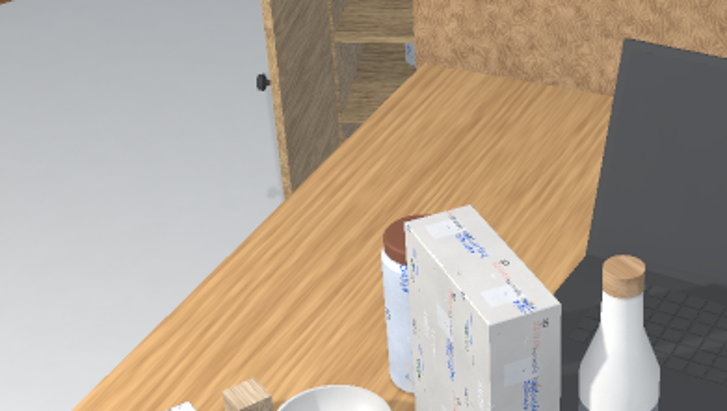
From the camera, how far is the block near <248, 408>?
1.23 meters
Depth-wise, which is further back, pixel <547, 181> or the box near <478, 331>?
pixel <547, 181>
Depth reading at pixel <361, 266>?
1.45 meters
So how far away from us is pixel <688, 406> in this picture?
1.22 meters
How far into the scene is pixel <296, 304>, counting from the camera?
1.41 meters
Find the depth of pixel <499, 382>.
1.05 meters
